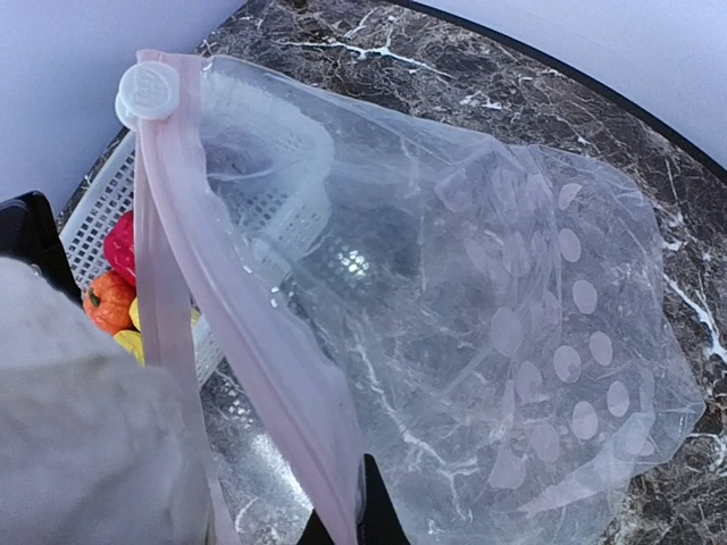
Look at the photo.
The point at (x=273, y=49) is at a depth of 492 mm.
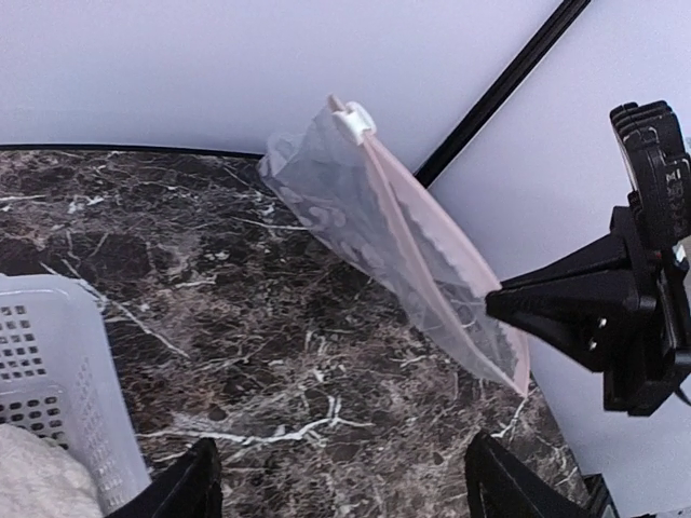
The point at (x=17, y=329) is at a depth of 177 mm.
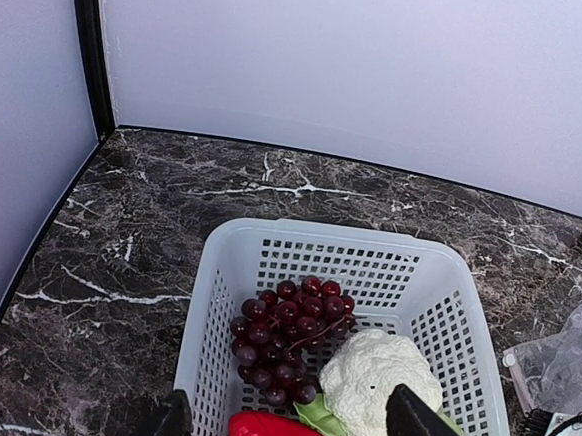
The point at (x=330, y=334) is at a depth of 310 mm.
